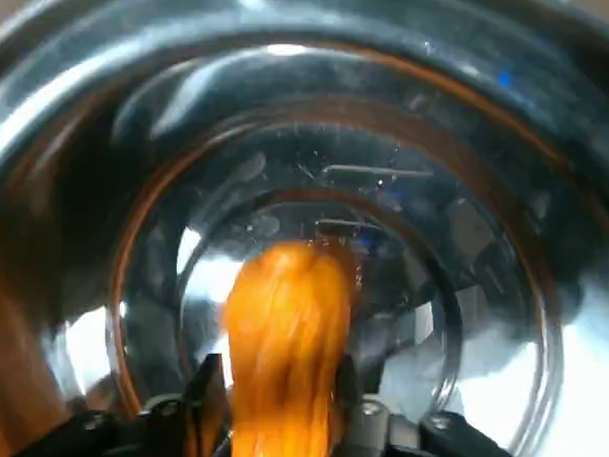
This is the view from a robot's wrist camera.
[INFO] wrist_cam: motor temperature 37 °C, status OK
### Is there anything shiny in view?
Yes, a metal surface

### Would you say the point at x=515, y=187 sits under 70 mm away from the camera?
no

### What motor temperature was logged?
The logged motor temperature was 37 °C.

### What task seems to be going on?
Moving an item into or out of a container

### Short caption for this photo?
Orange object above a shiny metal container

